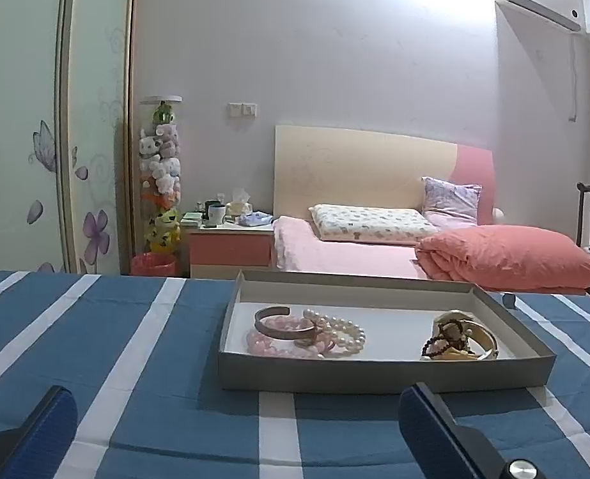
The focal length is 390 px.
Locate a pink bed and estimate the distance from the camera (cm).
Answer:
(375, 247), 190.8 cm

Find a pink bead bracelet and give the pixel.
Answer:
[279, 347]

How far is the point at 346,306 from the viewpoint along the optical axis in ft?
1.587

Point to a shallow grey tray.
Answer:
(380, 375)

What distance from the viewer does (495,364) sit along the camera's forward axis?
0.995 feet

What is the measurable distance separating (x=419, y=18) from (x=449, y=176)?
106.2 cm

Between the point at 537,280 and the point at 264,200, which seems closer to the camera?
the point at 537,280

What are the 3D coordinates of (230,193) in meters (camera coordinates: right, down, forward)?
(-0.383, -0.281, 2.337)

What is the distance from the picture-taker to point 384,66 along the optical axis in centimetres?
225.3

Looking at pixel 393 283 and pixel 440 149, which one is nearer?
pixel 393 283

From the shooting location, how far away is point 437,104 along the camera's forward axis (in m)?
2.336

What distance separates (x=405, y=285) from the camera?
1.649 feet

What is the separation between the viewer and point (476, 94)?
2.343 meters

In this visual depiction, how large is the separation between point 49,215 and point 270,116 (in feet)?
4.575

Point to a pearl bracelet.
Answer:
[341, 330]

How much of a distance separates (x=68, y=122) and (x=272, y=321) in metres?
1.398

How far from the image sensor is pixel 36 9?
40.09 inches

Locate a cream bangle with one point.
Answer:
(461,343)

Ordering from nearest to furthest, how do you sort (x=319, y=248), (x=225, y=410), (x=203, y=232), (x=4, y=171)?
(x=225, y=410), (x=4, y=171), (x=319, y=248), (x=203, y=232)

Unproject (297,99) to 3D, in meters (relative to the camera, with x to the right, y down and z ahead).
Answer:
(0.033, -0.839, 2.255)

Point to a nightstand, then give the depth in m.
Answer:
[231, 245], 2.057 m

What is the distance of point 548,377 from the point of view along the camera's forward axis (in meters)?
0.336

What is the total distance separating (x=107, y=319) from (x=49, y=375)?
12.2cm
